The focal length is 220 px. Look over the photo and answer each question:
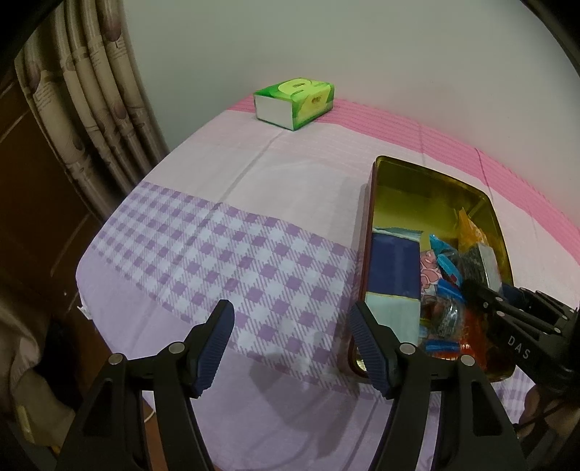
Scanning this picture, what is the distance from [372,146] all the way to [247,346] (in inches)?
13.44

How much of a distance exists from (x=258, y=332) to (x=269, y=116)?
1.177 ft

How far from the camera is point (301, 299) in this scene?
199 millimetres

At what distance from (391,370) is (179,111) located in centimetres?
90.9

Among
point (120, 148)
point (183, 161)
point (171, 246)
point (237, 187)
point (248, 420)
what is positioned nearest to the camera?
point (248, 420)

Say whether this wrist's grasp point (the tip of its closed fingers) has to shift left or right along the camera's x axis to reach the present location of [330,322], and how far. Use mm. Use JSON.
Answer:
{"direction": "right", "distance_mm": 36}

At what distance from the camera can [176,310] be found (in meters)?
0.19

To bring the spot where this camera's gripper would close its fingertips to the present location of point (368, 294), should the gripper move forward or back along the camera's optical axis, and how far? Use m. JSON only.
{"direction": "forward", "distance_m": 0.034}

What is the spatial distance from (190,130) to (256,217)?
705 millimetres

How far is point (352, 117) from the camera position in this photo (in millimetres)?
384

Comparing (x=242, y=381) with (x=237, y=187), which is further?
(x=237, y=187)

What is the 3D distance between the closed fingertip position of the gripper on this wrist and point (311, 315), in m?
0.07

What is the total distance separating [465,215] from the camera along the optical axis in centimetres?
20.5

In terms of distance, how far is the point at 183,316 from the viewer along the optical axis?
0.620ft

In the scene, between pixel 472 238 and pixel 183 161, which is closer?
pixel 472 238

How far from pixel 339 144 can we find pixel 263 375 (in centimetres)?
33.4

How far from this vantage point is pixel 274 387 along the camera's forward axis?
15.6 centimetres

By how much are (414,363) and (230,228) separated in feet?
0.72

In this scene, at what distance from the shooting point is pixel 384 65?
0.32m

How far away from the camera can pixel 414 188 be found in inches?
10.07

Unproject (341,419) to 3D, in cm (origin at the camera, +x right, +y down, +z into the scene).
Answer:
(4.2, 14.3, 13.9)

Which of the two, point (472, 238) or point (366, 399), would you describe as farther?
point (472, 238)

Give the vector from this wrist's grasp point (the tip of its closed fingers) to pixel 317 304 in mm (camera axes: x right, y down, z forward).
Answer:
(25, 19, 65)

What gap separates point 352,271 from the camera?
0.21m

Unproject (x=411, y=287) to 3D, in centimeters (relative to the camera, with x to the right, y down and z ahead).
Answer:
(10.0, 3.5, 16.4)

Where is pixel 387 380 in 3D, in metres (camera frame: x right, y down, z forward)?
(0.034, 0.048, 0.063)

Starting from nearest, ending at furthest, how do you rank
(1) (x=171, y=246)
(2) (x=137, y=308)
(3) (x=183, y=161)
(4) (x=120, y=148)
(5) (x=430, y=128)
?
(2) (x=137, y=308) → (1) (x=171, y=246) → (3) (x=183, y=161) → (5) (x=430, y=128) → (4) (x=120, y=148)
